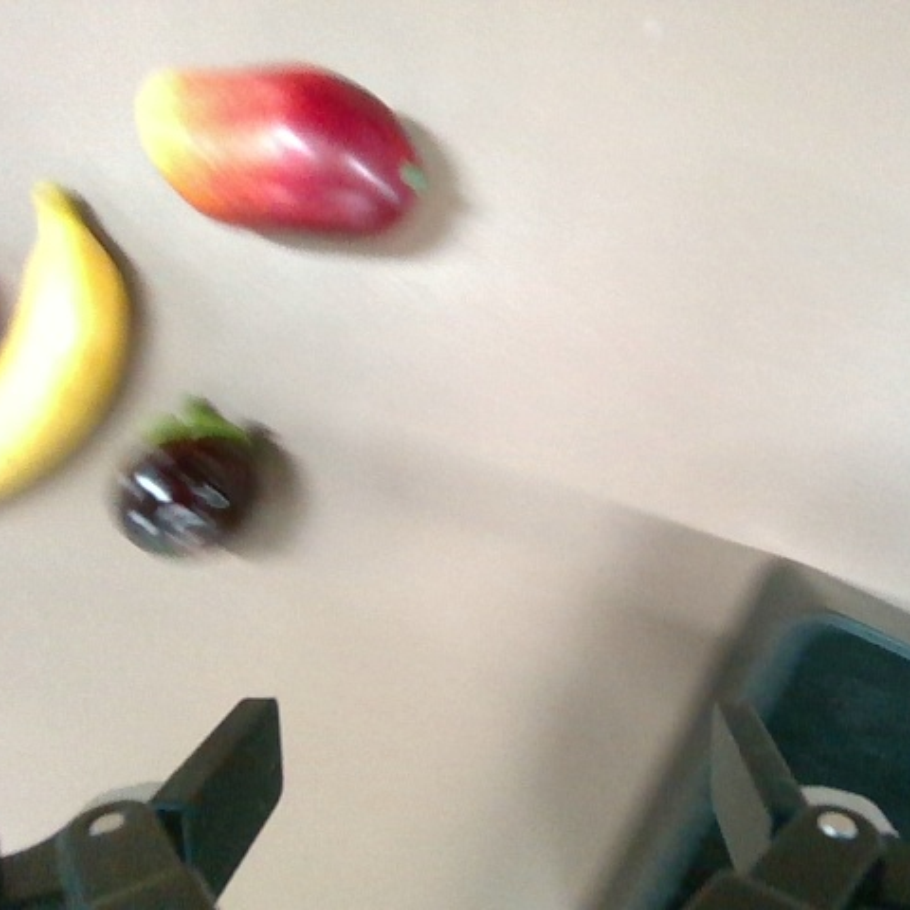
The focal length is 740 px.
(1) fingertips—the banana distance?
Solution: 11.4 in
